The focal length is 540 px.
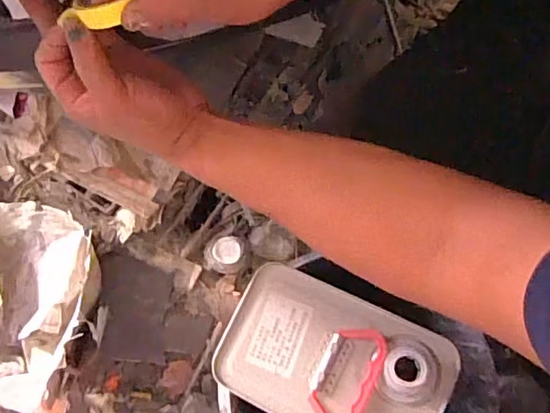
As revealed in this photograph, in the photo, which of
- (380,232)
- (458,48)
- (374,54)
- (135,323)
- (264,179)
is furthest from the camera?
(374,54)

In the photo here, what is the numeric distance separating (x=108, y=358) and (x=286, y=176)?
1.574 ft

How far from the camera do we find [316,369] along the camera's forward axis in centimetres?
42.6

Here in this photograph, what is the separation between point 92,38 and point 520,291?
0.332 m

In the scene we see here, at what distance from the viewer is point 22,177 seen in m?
0.799

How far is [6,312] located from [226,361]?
45.9 centimetres

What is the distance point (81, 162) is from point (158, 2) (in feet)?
1.590

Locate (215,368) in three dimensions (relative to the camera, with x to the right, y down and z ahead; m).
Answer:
(-0.049, 0.132, 0.439)

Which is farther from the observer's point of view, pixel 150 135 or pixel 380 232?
pixel 150 135

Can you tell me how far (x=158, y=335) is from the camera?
2.490 feet

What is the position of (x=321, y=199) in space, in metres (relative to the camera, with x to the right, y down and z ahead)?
(0.034, -0.005, 0.389)

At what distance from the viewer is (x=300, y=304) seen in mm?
445

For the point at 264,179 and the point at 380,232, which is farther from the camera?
the point at 264,179

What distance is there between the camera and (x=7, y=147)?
31.51 inches

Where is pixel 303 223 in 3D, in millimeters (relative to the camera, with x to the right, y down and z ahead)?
(20, 12, 395)

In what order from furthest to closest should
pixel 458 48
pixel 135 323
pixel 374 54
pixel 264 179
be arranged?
pixel 374 54 → pixel 135 323 → pixel 458 48 → pixel 264 179

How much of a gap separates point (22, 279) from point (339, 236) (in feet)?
1.883

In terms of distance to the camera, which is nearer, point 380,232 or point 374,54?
point 380,232

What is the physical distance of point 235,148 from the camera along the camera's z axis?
1.383 feet

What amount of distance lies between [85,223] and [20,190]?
0.108 meters

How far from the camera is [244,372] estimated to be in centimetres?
43.6

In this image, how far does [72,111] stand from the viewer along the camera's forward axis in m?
0.431

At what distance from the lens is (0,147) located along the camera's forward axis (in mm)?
804
